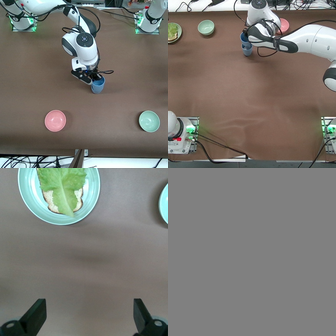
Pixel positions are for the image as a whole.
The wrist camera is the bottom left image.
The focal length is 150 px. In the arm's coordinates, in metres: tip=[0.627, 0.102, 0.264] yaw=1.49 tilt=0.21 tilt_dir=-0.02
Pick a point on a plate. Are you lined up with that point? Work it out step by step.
Plate: pixel (37, 206)
Where the gripper would land: (94, 239)
Offset right in the image ≈ -0.145 m
Offset up in the image ≈ 0.098 m
Image right, in the arm's axes = (cos(yaw), sin(yaw)) = (cos(1.49), sin(1.49)) = (0.081, 0.997)
Image up, in the arm's axes = (-sin(yaw), cos(yaw)) = (-0.997, 0.081)
Move = offset right · image right + offset up · image up = -0.145 · (0.081, 0.997) + 0.098 · (-0.997, 0.081) = (-0.109, -0.137) m
Goal = tip + move = (0.627, 0.102) + (-0.109, -0.137) = (0.518, -0.035) m
Length of the move = √((-0.109)² + (-0.137)²) = 0.175 m
Lined up (within 0.02 m)? 0.175 ≥ 0.02, so no
